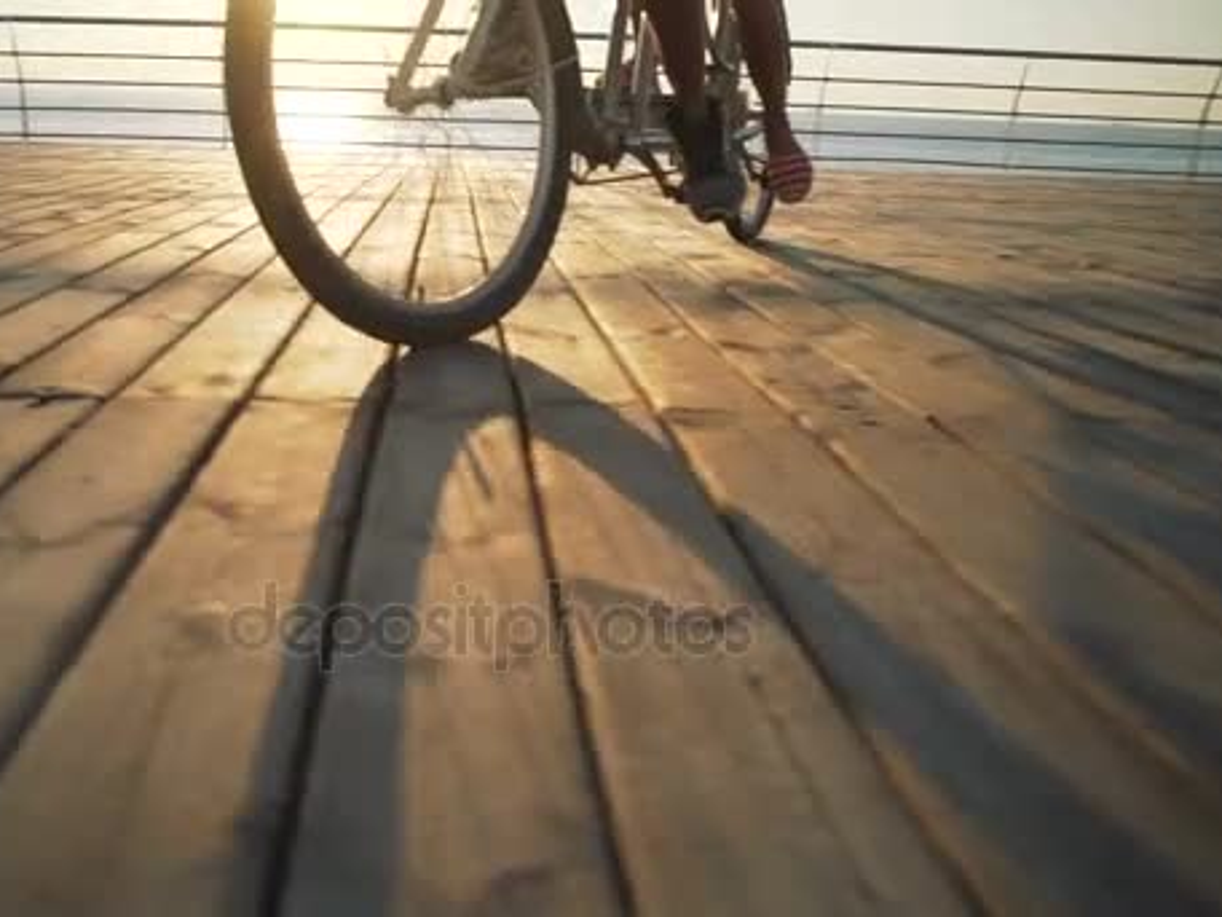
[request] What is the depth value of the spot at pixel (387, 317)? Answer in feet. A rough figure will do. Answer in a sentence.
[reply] The z-distance from the camera to the spot at pixel (387, 317) is 5 feet.
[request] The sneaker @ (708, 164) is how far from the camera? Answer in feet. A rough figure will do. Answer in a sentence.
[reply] The depth at the sneaker @ (708, 164) is 7 feet.
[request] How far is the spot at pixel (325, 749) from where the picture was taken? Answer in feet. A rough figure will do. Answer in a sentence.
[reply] From the viewpoint of this photo, the spot at pixel (325, 749) is 3 feet away.
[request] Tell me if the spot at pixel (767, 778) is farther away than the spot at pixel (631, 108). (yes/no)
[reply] No
